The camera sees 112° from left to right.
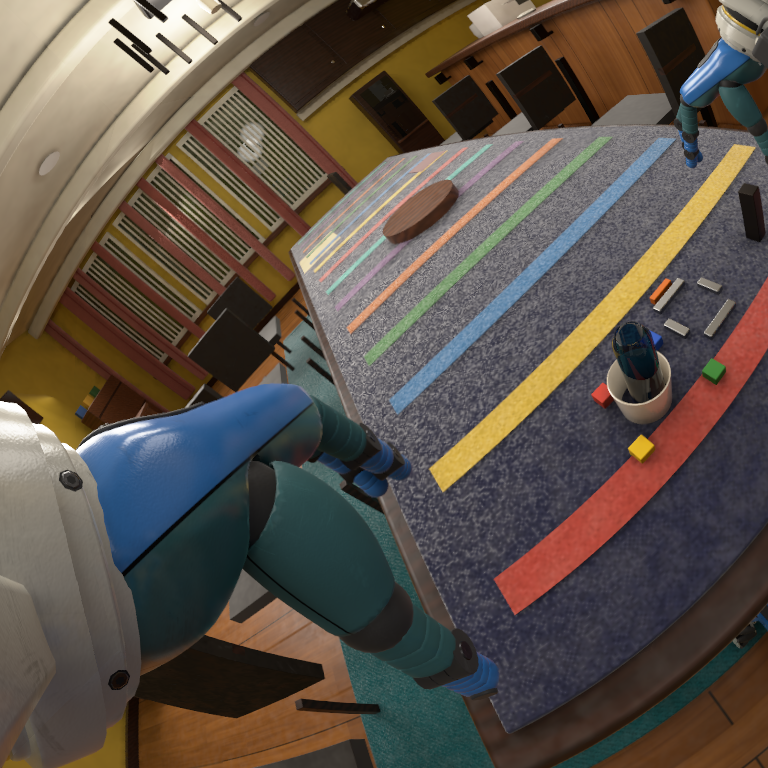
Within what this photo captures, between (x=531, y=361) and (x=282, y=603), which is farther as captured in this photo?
(x=282, y=603)

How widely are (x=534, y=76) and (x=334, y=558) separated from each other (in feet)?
9.892

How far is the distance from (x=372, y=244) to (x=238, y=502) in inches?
77.67

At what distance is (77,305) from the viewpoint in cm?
441.9

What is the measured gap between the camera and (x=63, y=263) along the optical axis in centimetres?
391.1

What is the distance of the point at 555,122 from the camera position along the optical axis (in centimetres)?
317.1

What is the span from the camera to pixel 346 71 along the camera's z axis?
3.975 metres

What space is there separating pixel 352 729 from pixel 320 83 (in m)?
5.961

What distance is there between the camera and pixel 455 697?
1.021 meters

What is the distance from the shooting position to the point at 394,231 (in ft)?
5.331

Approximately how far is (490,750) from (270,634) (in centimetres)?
183.8

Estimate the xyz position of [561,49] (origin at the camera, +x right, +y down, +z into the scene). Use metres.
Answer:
(1.484, -2.797, 2.214)

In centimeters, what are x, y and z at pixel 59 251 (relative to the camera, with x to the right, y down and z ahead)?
(-408.5, -166.8, 358.0)

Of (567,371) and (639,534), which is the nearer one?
(639,534)

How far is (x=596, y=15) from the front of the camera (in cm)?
163.3

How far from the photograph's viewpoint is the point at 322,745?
1.159 m

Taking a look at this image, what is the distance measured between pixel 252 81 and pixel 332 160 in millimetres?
1585

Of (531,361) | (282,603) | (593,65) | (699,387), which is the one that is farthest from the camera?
(593,65)

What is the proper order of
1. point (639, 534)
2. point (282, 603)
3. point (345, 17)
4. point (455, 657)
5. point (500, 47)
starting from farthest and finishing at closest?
1. point (345, 17)
2. point (500, 47)
3. point (282, 603)
4. point (639, 534)
5. point (455, 657)

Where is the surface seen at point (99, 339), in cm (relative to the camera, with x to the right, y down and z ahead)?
(-438.9, -68.6, 495.9)

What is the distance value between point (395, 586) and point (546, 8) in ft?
11.600

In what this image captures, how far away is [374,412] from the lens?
1009mm

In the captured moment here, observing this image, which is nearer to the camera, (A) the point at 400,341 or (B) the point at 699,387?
(B) the point at 699,387
